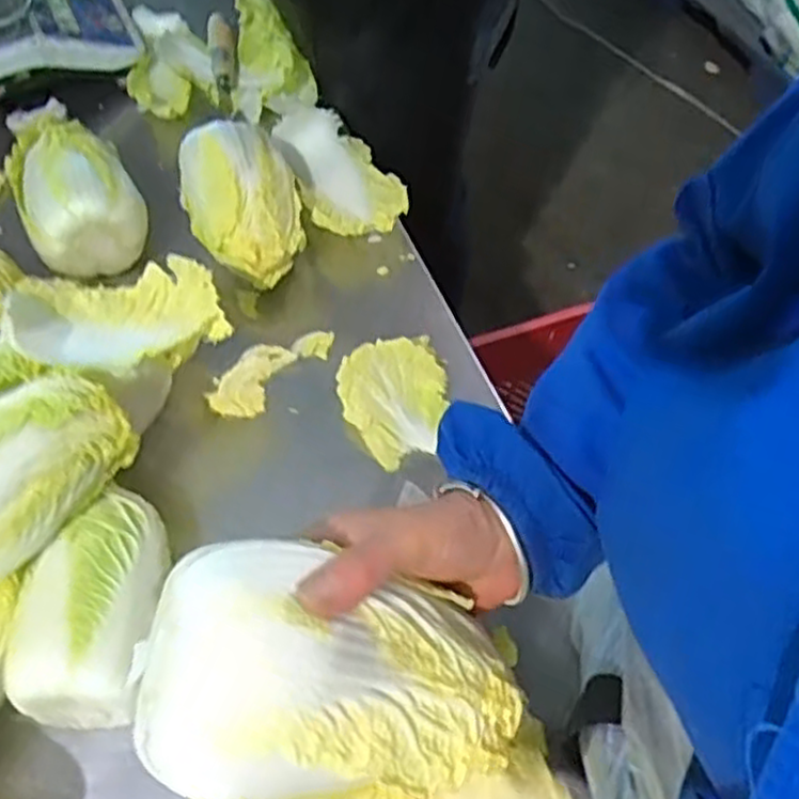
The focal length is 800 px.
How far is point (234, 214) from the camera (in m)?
0.665
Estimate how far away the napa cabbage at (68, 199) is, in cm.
72.3
